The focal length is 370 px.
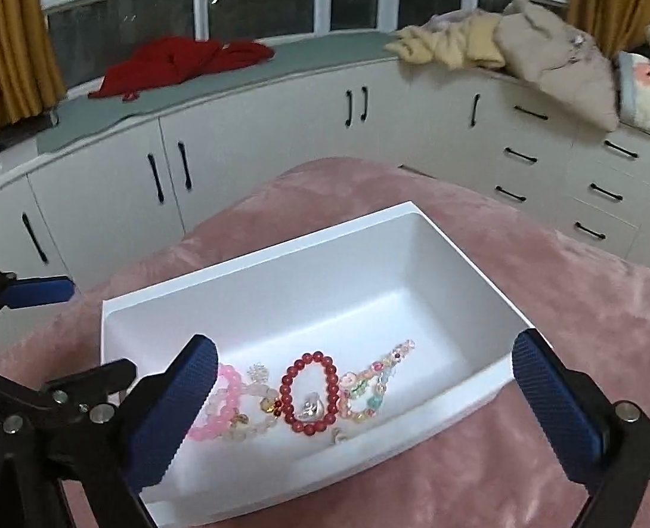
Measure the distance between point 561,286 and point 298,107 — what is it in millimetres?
932

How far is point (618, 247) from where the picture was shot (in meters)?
1.04

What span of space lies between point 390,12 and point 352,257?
214.1cm

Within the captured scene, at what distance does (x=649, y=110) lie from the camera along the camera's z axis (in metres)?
0.71

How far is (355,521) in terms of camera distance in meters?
0.22

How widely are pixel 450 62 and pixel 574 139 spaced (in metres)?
0.53

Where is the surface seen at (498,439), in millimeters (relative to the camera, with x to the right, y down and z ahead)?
(138, 149, 255)

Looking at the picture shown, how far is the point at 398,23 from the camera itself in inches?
73.17

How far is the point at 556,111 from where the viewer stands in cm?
98.6

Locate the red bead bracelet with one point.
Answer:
[314,391]

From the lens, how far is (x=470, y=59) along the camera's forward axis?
1090 mm

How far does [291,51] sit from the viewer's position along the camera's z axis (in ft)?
4.09

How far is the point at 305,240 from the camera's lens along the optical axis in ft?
0.99

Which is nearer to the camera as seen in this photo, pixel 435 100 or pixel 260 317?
pixel 260 317

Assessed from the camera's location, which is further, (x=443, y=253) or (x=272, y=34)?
(x=272, y=34)

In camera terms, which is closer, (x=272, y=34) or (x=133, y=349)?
(x=133, y=349)

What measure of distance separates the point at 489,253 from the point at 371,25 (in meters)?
2.05

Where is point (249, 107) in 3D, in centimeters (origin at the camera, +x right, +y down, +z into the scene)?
(-21.5, -42.0, 92.6)
